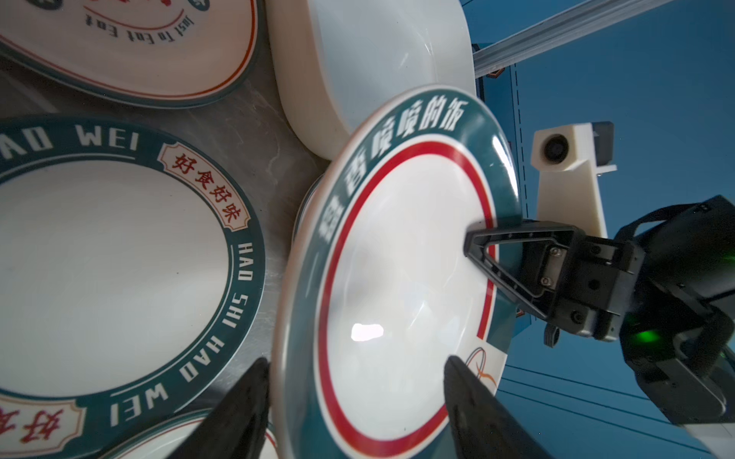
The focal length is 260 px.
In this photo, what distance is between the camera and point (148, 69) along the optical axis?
0.18 m

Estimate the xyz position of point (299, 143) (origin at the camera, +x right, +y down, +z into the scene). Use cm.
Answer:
(-6.6, -8.6, 28.9)

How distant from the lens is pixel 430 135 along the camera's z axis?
12.6 centimetres

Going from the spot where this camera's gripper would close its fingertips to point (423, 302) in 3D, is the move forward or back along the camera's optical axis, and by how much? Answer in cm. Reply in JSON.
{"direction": "forward", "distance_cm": 6.3}

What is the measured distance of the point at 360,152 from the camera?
8.3 cm

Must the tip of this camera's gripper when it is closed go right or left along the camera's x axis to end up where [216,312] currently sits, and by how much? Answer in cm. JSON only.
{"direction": "left", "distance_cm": 11.1}

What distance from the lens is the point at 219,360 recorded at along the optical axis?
0.20m

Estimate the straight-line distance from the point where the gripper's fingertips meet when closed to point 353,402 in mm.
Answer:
36

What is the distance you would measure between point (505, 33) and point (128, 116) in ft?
2.42

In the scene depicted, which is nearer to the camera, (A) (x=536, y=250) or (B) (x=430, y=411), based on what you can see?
(B) (x=430, y=411)

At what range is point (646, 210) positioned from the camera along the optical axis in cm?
52.3

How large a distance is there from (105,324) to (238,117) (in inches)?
6.91

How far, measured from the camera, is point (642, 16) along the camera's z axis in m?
0.50

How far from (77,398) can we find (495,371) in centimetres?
27.3

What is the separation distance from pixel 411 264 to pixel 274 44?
0.23 metres

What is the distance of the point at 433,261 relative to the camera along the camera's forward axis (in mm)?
159

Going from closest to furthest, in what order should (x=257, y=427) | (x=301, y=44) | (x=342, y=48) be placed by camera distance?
(x=257, y=427)
(x=301, y=44)
(x=342, y=48)

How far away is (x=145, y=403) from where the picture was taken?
16.3cm

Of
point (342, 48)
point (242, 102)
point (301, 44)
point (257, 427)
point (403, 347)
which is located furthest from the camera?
point (342, 48)

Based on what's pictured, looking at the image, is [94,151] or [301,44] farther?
[301,44]

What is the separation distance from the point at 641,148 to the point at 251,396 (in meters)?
0.78

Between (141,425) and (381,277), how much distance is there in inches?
6.83

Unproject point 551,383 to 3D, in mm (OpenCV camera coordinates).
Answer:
(479, 368, 638)

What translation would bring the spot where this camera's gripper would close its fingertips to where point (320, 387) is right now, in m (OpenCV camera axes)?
(-0.014, 0.008, 0.006)

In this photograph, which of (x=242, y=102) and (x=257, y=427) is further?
(x=242, y=102)

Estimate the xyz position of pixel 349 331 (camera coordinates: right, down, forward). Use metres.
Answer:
(-0.004, 0.045, 0.116)

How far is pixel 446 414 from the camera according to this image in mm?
172
